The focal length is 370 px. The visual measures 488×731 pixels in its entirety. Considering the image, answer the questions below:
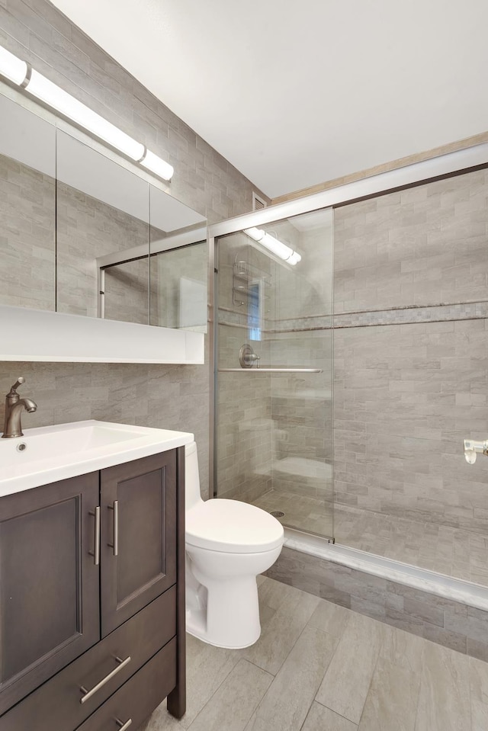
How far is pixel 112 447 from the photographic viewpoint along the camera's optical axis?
105 cm

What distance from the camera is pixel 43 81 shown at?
138 cm

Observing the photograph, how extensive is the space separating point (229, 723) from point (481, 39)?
9.28 feet

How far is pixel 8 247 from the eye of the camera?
1146 millimetres

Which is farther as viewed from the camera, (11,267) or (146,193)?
(146,193)

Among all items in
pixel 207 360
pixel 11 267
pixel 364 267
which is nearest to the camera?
pixel 11 267

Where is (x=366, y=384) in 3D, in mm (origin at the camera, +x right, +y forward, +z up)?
(899, 2684, -140)

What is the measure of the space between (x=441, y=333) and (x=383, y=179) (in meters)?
1.20

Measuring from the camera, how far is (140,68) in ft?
5.76

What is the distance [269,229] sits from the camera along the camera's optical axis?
211 centimetres

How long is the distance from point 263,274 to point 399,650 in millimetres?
1897

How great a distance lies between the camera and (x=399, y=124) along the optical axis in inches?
84.0

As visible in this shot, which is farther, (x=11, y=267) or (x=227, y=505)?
(x=227, y=505)

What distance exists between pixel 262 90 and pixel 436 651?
2.70 m

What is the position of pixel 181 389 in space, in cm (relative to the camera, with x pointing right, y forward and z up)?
(-36, 210, -14)

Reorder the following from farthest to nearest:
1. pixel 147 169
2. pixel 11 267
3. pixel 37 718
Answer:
1. pixel 147 169
2. pixel 11 267
3. pixel 37 718

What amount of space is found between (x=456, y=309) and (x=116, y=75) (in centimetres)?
233

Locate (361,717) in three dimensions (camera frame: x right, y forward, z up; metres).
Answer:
(0.39, 1.20, -1.16)

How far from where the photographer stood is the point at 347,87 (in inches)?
73.4

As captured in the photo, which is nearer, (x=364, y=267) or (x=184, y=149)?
(x=184, y=149)

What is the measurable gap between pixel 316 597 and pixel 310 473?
23.5 inches

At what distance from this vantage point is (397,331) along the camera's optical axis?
8.46ft

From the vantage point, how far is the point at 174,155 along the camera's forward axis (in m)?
2.07
